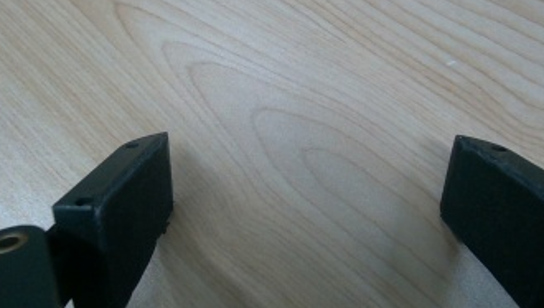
the point at (73,134) camera depth (m) = 0.116
camera range to the point at (154,83) (m) = 0.125
the point at (422,17) depth from viewpoint (m) = 0.139
measured depth of the point at (375,83) (m) = 0.125
more distant of the point at (103,228) / the point at (398,203) = point at (398,203)
the point at (389,86) camera distance (m) = 0.124
the point at (389,86) → the point at (154,83) length (m) = 0.082
